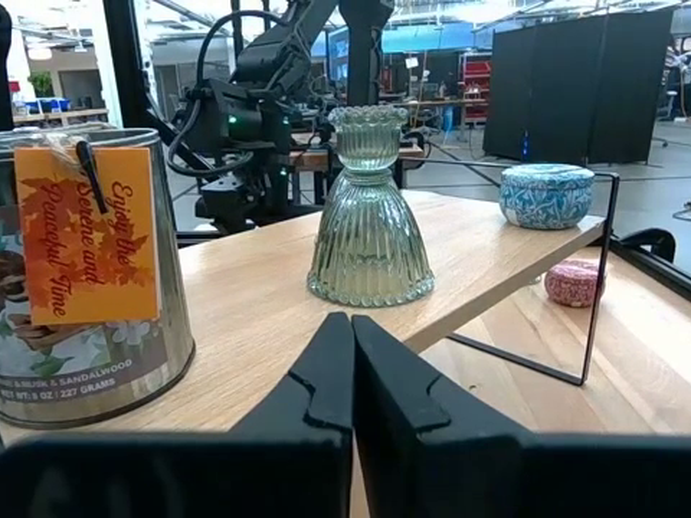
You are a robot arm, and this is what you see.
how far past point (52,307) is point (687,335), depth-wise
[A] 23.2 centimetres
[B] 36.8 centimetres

[B]

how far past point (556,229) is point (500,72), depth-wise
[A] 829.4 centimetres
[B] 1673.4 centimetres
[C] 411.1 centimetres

[C]

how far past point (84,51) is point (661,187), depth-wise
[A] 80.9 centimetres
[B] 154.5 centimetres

[B]

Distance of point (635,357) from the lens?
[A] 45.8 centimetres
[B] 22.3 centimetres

[A]

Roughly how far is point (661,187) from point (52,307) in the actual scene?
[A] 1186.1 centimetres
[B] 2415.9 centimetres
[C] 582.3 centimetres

[C]

